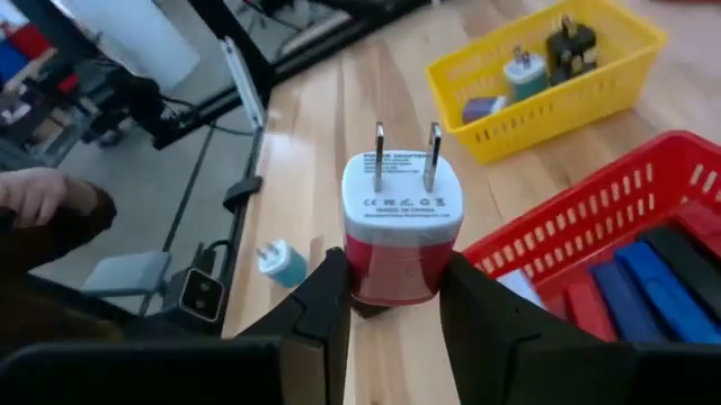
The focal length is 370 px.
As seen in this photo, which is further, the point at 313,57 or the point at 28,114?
the point at 28,114

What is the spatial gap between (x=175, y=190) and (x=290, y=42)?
7.072ft

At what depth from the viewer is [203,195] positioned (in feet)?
7.500

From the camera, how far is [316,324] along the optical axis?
0.209 feet

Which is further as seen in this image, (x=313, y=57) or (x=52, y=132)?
(x=52, y=132)

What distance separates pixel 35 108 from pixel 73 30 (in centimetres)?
356.1

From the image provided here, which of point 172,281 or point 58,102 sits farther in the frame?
point 58,102

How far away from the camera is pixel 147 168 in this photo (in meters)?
3.016

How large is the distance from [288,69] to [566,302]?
1.876 ft

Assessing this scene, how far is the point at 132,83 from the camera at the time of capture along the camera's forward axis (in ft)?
2.067

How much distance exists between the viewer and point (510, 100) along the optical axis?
35.1 cm

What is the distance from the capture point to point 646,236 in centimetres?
19.3

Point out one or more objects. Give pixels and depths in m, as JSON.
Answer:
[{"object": "pink-and-white plug charger", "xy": [400, 219], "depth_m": 0.081}]

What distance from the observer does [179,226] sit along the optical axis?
218.8 cm

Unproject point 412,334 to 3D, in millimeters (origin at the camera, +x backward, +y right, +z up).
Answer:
(-260, 38, -92)

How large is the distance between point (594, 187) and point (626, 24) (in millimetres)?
151

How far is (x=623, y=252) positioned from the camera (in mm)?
193

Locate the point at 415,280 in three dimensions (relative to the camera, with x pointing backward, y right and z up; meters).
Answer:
(-0.094, 0.014, -0.019)
